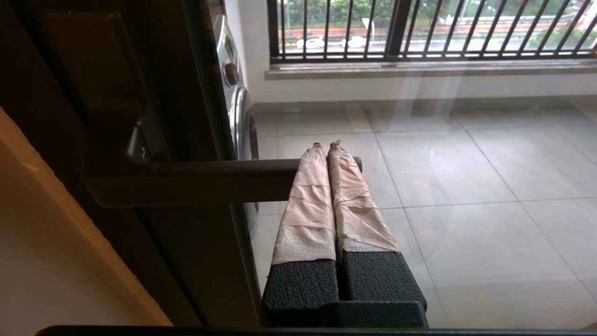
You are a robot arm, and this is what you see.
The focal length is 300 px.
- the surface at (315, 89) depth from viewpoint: 1947 mm.
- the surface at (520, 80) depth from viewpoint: 1936 mm.
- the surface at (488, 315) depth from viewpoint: 1136 mm.
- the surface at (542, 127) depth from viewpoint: 1918 mm.
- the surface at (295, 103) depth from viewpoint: 2028 mm.
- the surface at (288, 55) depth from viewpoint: 1972 mm.
